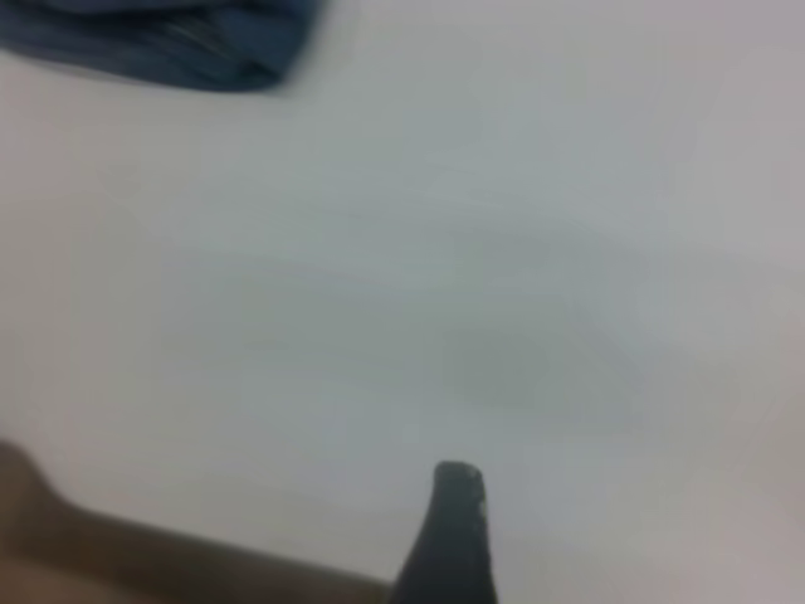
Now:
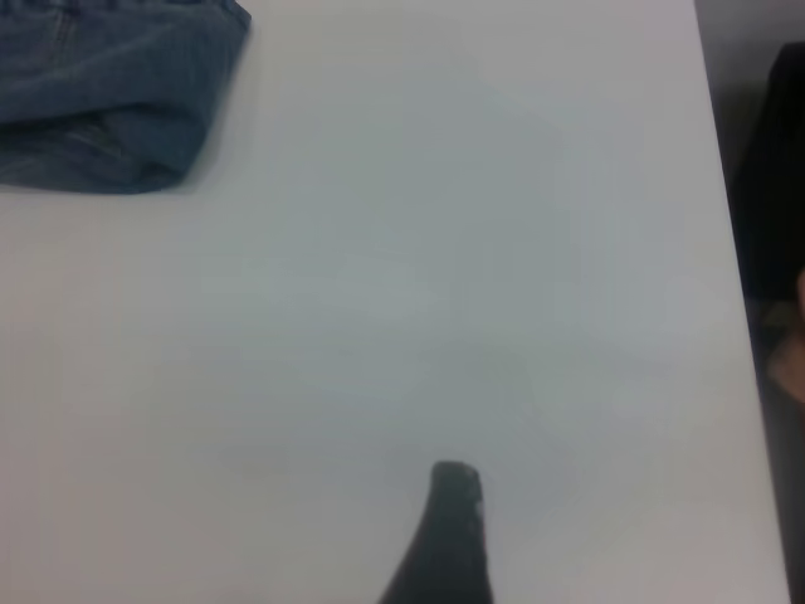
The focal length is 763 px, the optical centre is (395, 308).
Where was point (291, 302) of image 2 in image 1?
[377, 219]
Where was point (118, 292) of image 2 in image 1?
[212, 192]
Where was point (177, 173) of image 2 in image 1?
[275, 74]
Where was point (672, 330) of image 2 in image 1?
[765, 286]
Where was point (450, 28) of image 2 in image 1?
out of view
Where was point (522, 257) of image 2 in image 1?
[617, 194]
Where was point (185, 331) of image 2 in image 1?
[273, 238]
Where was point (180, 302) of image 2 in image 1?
[270, 208]
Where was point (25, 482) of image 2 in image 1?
[118, 366]
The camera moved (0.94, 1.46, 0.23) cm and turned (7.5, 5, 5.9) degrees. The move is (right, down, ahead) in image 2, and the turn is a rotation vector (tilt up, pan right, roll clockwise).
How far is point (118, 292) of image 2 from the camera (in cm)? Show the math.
Same point in image 1: (212, 192)
Lens distortion: small
Without the rotation = (212, 192) rotated by (-7.5, -5, -5.9) degrees = (136, 314)
Disparity in y = 314 - 292 = 22 px
Pixels from centre = 314 - 308 = 6 px
Depth = (focal length · move down - pixels from centre · move ahead) / disparity = (763 · 1.46 - 6 · 0.23) / 22 = (1113.98 - 1.38) / 22 = 1112.6 / 22 = 50.6 cm
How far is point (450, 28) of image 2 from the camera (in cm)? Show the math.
Same point in image 1: out of view, so can't triangulate
Depth ≈ 64.1 cm
